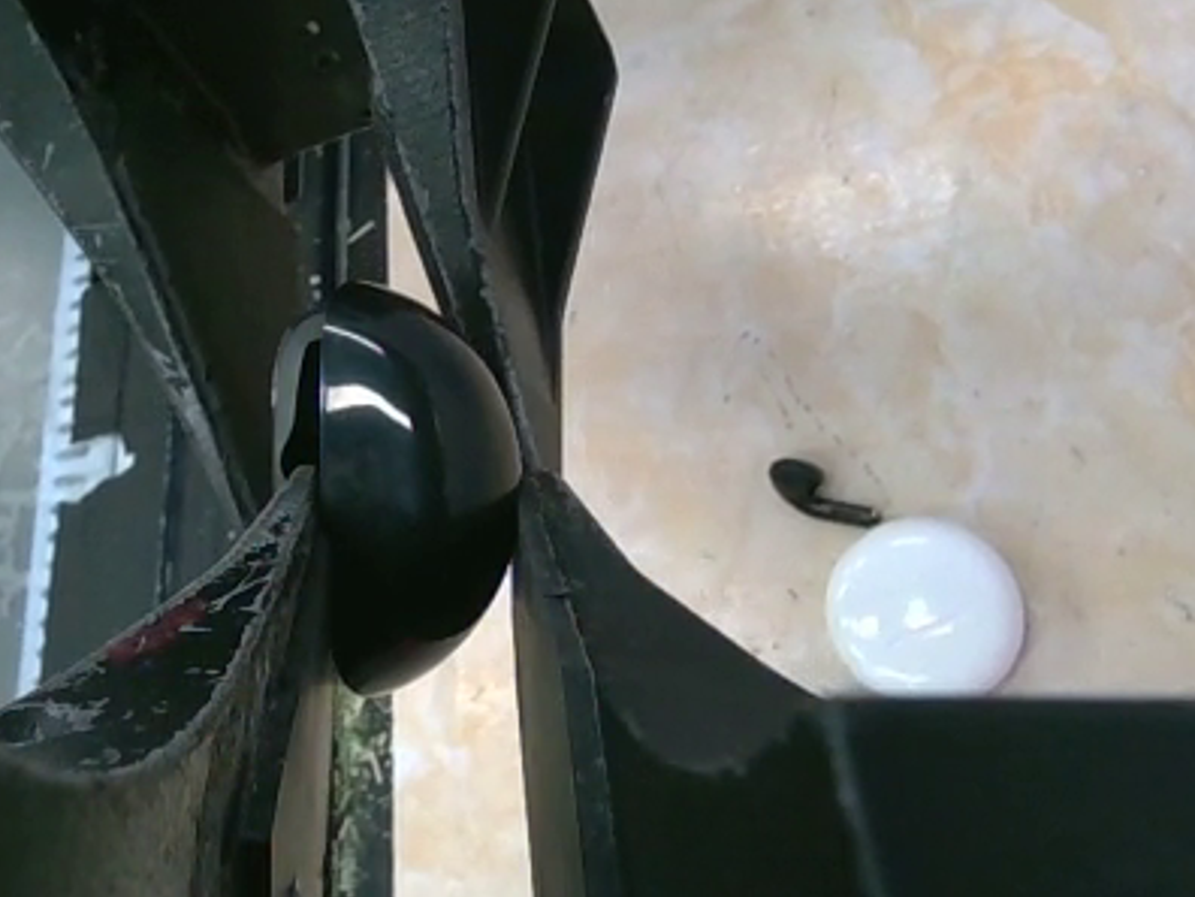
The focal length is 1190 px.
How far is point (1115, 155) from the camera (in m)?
0.34
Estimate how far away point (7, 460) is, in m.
0.48
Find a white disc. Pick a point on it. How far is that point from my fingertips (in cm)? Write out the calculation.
Where the fingertips would meet: pixel (440, 494), depth ≈ 14.9 cm
White disc: pixel (924, 596), depth ≈ 30.4 cm
Forward = object depth - fingertip depth = 30.4 - 14.9 = 15.5 cm
Right of the fingertips ≈ 12.1 cm
Down from the fingertips ≈ 4.8 cm
Distance = sqrt(forward^2 + right^2 + down^2) = sqrt(15.5^2 + 12.1^2 + 4.8^2) = 20.2 cm
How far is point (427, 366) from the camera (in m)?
0.13
